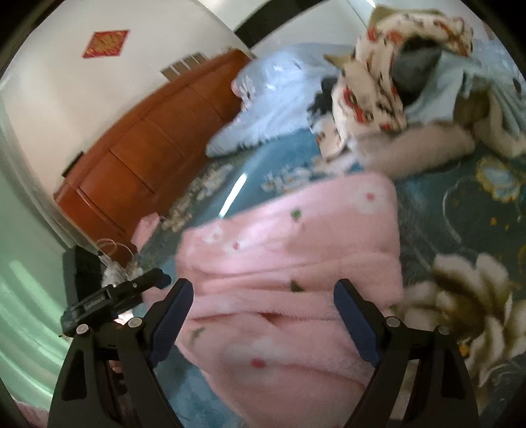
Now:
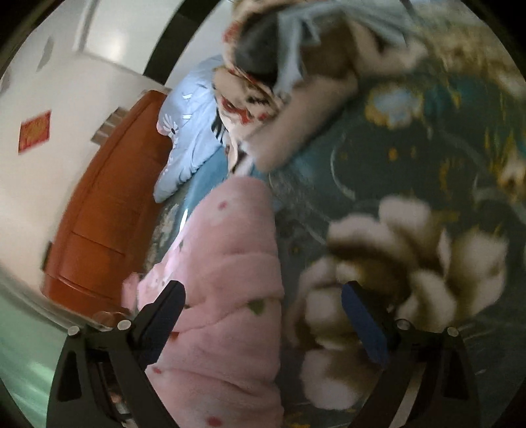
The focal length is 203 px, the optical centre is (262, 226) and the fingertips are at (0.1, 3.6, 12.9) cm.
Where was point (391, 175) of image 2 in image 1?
[489, 237]
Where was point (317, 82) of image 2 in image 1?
[456, 128]
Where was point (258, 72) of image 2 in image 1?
[402, 87]
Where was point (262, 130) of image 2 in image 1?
[376, 138]
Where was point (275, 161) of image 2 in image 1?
[393, 174]
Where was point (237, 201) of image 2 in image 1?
[383, 198]
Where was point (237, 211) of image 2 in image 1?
[385, 209]
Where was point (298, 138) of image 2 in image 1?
[421, 165]
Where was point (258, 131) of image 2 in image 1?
[371, 137]
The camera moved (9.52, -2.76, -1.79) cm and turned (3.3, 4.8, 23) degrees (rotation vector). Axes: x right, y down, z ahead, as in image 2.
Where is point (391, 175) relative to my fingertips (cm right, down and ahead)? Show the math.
Match in image 1: (489, 237)
Lens distortion: too large to triangulate
Depth by eye ≈ 13.4 cm
Right of the camera ≈ 10.3 cm
Down from the camera ≈ -4.1 cm
Offset = (right, down, depth) - fingertips = (10.3, -4.1, 13.4) - (0.1, 3.6, 12.9) = (10.2, -7.7, 0.5) cm
Between the fingers? no
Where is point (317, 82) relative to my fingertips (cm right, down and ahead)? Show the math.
Match in image 1: (456, 128)
Lens distortion: too large to triangulate
Depth by eye ≈ 16.9 cm
Right of the camera ≈ 5.9 cm
Down from the camera ≈ -15.3 cm
Offset = (right, down, depth) - fingertips = (5.9, -15.3, 16.9) - (0.1, 3.6, 12.9) = (5.8, -18.9, 4.0) cm
Between the fingers? no
